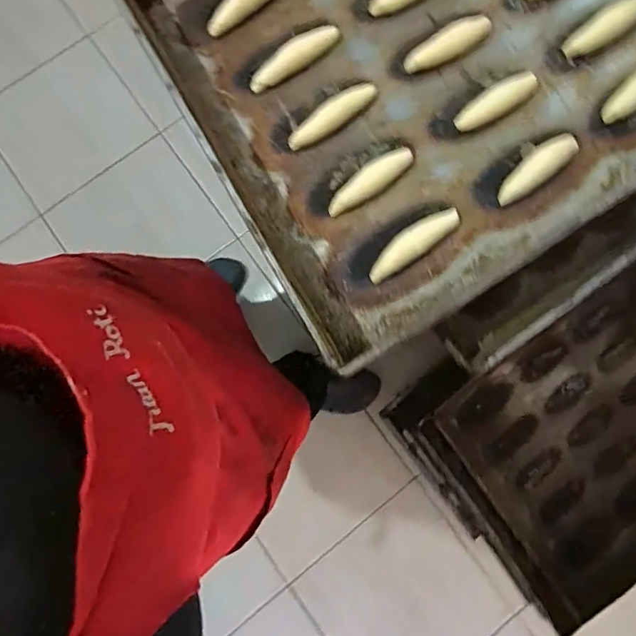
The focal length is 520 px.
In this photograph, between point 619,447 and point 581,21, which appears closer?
point 581,21

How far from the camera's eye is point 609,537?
0.799 m

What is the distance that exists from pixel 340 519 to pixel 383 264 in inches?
47.48

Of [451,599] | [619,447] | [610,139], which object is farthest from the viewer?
[451,599]

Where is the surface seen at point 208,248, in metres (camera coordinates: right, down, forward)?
(-0.306, -0.208, 1.553)

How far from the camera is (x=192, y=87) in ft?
1.340

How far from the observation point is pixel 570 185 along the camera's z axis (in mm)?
353

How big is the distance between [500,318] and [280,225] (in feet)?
2.047

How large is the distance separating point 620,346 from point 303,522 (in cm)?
96.9

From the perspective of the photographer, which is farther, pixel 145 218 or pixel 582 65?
pixel 145 218

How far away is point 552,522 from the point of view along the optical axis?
0.834 metres

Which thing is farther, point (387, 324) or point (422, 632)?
point (422, 632)

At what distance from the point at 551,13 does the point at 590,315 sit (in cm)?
57.9

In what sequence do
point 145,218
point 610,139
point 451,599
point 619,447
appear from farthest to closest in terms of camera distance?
point 451,599
point 145,218
point 619,447
point 610,139

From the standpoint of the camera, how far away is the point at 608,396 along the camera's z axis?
0.823m

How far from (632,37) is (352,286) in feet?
0.975

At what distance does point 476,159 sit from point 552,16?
13.9 cm

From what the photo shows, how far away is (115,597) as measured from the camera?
11.01 inches

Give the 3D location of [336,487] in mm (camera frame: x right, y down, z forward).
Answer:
(62, 434, 1482)

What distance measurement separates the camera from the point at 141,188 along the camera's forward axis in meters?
1.566

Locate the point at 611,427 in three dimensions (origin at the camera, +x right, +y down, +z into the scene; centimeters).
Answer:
(47.9, 18.0, 82.4)

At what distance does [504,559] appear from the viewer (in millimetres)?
818

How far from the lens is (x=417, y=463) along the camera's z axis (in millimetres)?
1357
